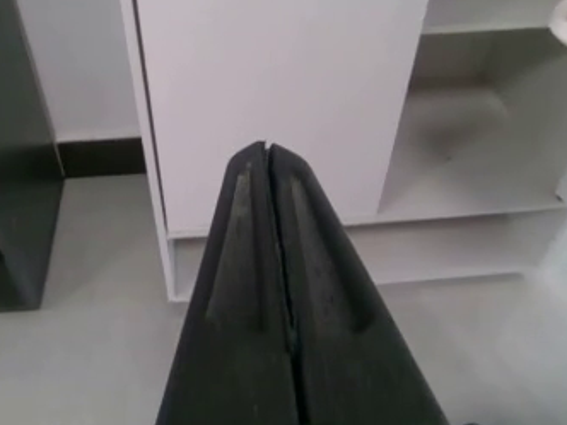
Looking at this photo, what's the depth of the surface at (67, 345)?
26.2 inches.
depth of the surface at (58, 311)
27.5 inches.
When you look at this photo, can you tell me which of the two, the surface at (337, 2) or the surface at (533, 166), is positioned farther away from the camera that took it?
The surface at (533, 166).
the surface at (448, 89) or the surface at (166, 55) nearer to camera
The surface at (166, 55).
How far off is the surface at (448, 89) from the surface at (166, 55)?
19.0 inches.
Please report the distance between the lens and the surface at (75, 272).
29.2 inches.
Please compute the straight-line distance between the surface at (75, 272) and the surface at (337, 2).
19.7 inches.
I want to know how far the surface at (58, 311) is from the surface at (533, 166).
24.5 inches.
